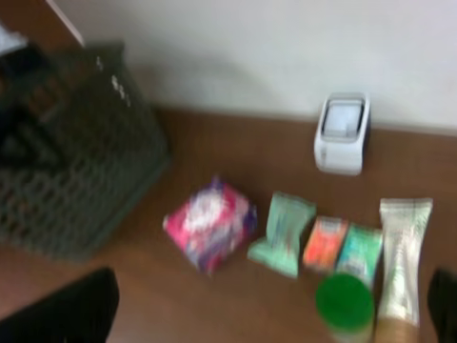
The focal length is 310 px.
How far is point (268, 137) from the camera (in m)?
0.729
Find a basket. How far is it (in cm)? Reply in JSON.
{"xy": [53, 212], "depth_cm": 55.5}
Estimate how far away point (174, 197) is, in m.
0.688
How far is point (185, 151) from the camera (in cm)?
78.9
